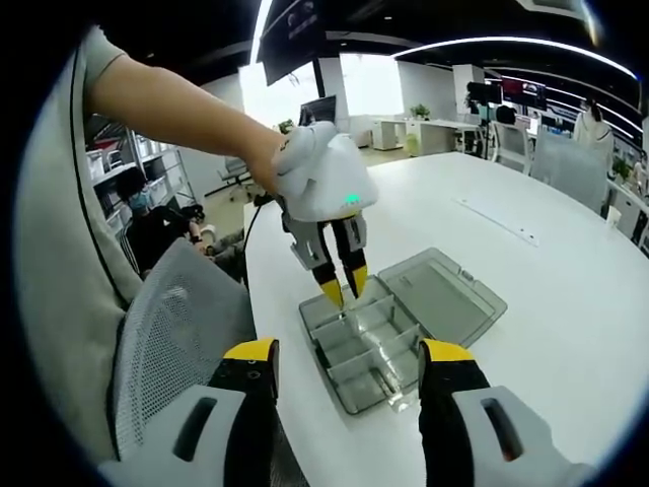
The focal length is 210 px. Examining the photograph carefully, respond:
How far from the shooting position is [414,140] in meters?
3.589

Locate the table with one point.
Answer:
(568, 295)

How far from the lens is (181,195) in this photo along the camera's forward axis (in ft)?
9.429

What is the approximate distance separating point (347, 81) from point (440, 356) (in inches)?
201.08

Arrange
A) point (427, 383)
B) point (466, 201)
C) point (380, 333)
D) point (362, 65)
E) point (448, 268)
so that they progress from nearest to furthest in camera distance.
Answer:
point (427, 383) < point (380, 333) < point (448, 268) < point (466, 201) < point (362, 65)

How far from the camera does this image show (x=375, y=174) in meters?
0.827

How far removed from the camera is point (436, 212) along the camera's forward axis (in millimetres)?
511

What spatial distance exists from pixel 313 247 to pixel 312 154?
110mm

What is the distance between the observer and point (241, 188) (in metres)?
3.833

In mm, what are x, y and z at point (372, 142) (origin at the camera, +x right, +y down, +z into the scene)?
(757, -2482, 4616)

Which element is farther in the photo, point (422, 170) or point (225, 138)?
point (422, 170)

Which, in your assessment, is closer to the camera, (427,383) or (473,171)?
(427,383)

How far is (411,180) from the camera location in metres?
0.725

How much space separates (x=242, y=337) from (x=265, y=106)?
431.3 cm

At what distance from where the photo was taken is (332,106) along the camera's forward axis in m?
0.768

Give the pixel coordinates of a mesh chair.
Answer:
(172, 334)

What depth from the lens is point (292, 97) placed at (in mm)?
3336

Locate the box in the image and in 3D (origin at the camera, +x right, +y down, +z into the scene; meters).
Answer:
[402, 325], at (0.081, 0.103, 0.262)

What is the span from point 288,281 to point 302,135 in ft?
0.999

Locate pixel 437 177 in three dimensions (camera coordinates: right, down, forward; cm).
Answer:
(36.9, -26.8, 72.8)
